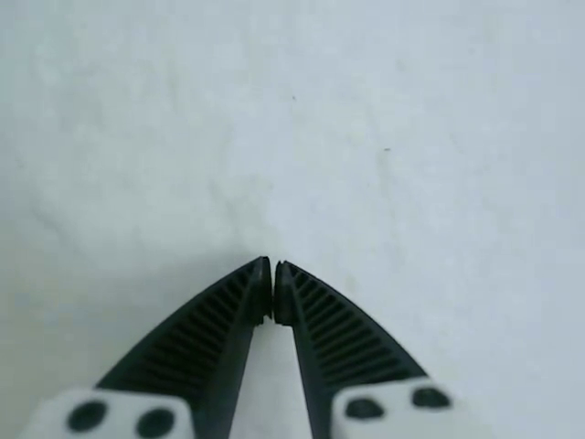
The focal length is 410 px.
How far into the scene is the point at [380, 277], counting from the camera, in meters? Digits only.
0.160
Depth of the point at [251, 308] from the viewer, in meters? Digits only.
0.114
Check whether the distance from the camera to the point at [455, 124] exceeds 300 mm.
No
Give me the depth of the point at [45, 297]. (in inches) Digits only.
5.2
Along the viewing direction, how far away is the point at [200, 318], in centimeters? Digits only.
10.0
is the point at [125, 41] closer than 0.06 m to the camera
No
